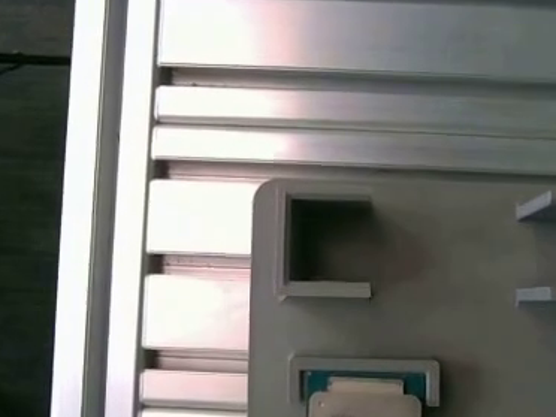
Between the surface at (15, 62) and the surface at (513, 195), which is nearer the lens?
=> The surface at (513, 195).
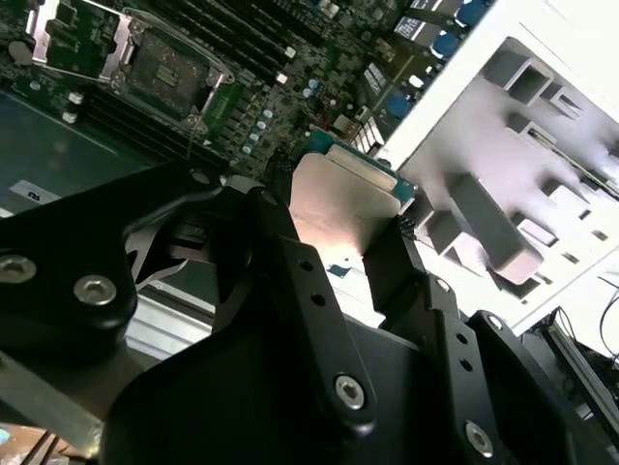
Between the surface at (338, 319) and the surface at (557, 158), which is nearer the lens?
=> The surface at (338, 319).
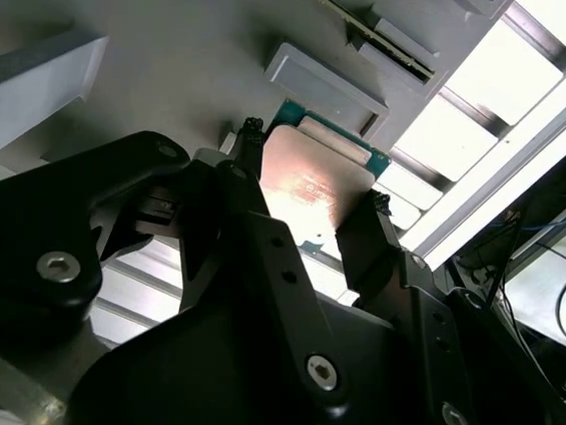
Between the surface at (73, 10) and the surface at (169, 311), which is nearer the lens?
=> The surface at (73, 10).
